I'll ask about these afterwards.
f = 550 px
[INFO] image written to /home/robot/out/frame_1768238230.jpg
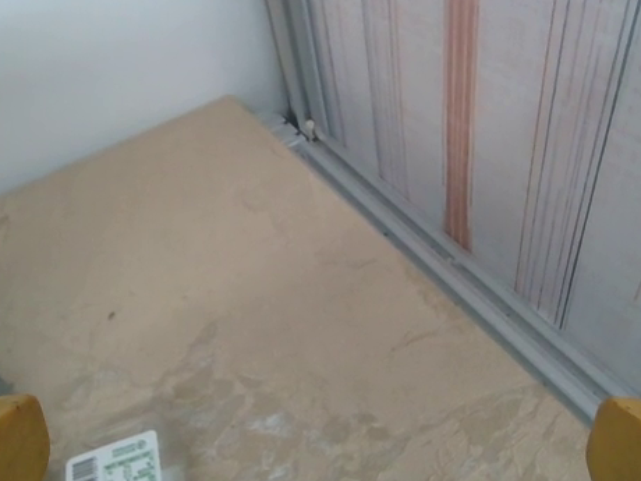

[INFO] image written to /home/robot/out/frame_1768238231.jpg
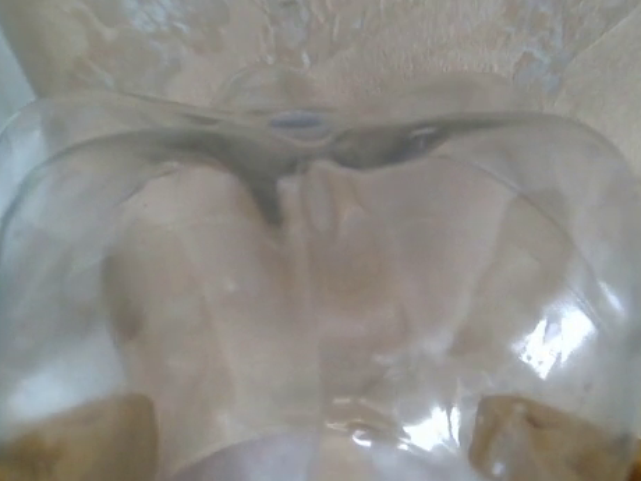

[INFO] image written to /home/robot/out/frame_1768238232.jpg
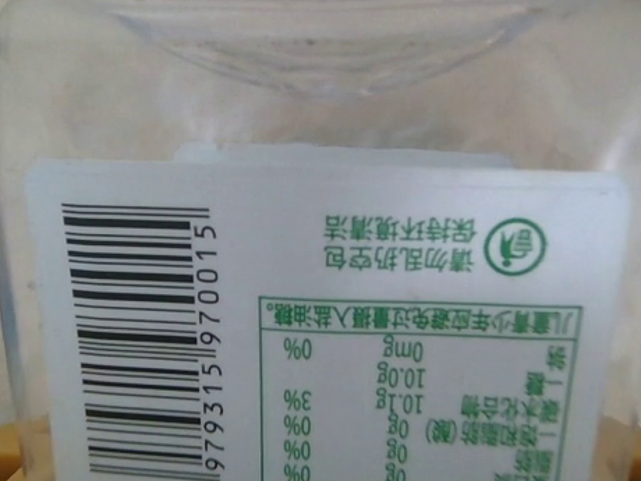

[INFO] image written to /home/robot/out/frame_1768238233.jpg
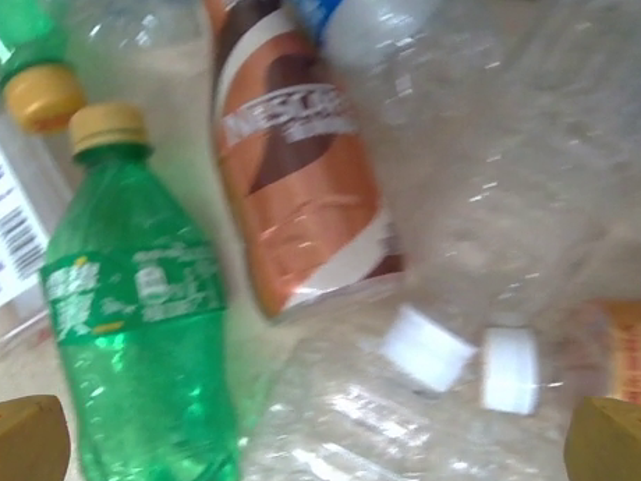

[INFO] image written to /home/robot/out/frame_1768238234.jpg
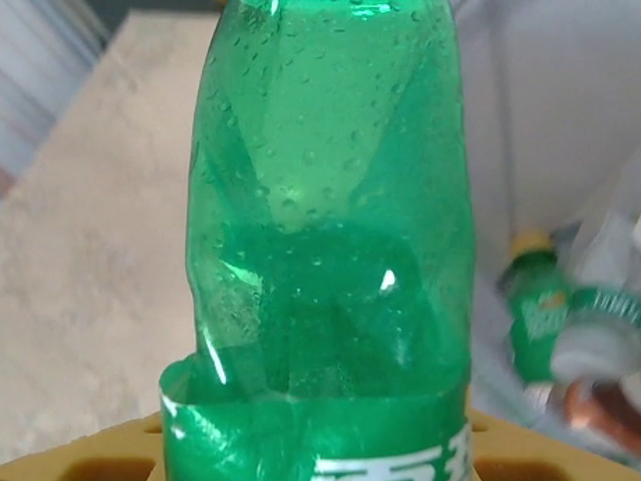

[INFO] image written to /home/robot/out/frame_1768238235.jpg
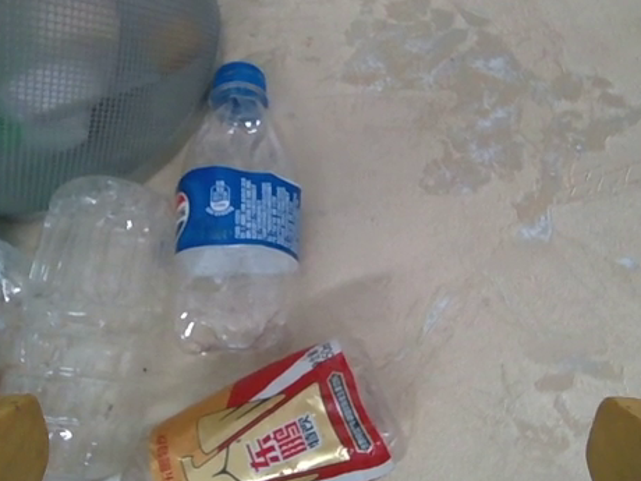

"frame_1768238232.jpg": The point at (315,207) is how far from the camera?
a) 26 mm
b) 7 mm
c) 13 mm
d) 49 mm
d
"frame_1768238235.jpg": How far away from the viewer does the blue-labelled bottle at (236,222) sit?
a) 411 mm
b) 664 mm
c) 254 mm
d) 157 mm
c
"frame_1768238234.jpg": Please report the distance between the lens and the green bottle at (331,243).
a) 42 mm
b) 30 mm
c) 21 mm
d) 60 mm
d
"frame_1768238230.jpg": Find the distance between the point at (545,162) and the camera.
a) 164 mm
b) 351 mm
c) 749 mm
b
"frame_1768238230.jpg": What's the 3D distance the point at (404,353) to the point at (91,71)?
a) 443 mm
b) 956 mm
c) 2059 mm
a
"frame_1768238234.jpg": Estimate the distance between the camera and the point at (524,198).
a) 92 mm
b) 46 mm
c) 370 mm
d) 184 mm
c
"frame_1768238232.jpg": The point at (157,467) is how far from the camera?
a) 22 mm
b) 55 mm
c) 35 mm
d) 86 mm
b
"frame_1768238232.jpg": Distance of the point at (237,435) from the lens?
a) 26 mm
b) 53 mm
b
